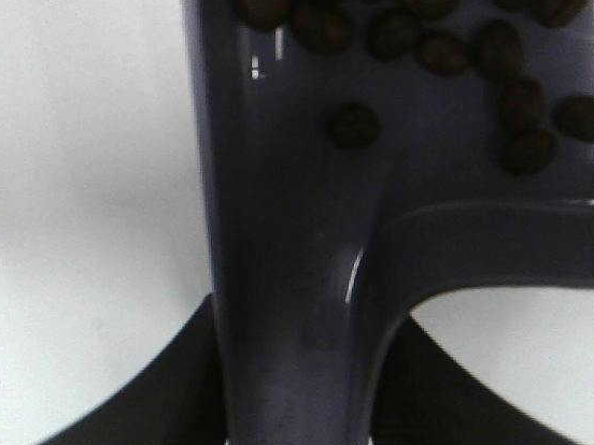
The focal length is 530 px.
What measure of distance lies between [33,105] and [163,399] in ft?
0.22

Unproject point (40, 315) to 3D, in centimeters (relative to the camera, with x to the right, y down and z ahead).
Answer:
(-6.9, 2.5, 14.5)

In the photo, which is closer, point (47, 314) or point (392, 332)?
point (392, 332)

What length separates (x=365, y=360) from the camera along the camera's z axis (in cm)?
11.8

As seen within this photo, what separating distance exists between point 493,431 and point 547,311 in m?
0.07

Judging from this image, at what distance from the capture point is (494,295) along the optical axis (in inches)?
5.14

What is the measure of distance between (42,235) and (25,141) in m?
0.03

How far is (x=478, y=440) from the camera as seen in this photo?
0.07 m

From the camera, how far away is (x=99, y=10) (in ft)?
0.32

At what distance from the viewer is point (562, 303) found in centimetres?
13.1

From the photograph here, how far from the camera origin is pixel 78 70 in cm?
10.4

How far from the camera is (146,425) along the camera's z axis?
0.234ft

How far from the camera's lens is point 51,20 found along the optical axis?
99 millimetres

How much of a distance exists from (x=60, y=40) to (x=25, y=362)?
0.325ft

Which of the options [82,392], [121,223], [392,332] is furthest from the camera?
[82,392]

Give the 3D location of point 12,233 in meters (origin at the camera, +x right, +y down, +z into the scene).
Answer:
(-0.069, 0.003, 0.130)

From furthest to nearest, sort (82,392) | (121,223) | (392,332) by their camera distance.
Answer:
(82,392) → (121,223) → (392,332)

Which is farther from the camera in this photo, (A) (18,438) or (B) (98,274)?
(A) (18,438)

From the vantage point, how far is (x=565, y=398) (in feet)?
0.49

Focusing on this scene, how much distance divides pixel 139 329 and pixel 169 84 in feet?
0.23

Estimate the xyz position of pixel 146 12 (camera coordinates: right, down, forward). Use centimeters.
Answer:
(-2.8, -3.9, 9.7)
